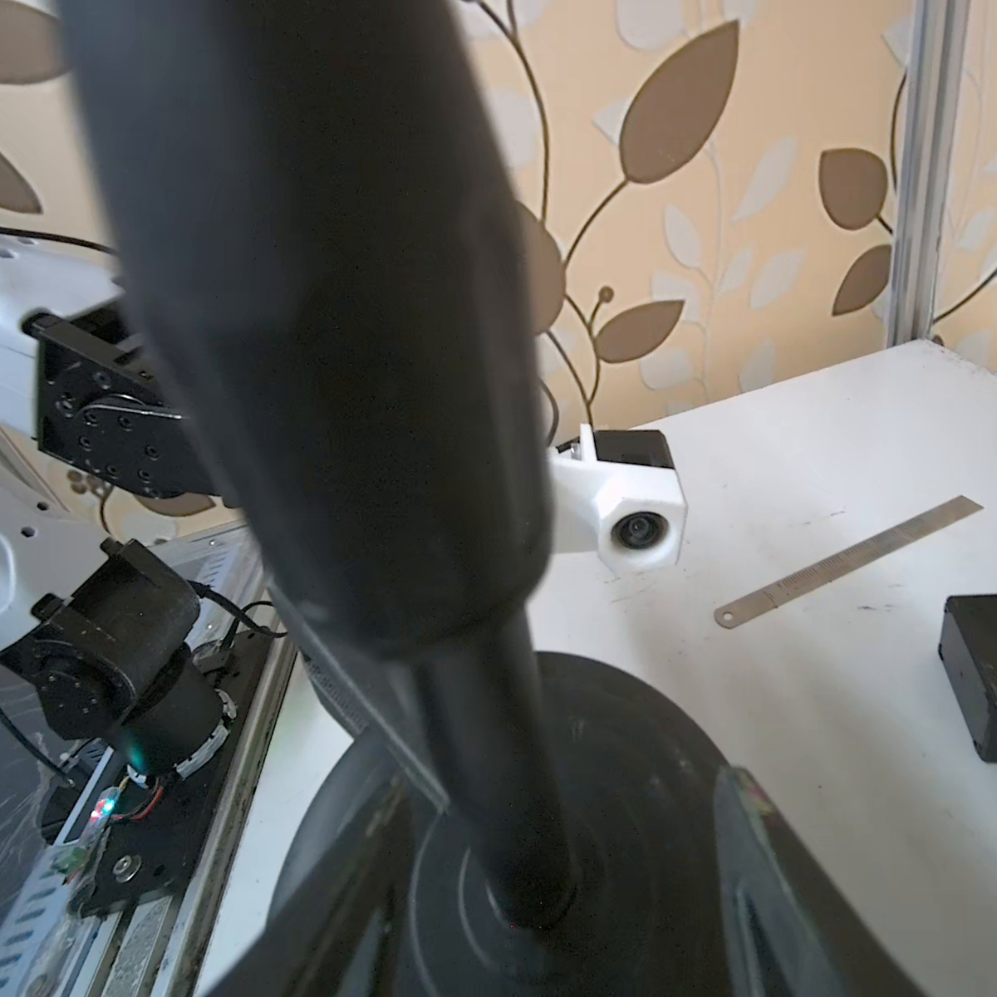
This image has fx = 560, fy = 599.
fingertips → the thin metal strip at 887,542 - 402 mm
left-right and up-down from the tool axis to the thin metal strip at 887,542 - right: 243 mm and down: 130 mm
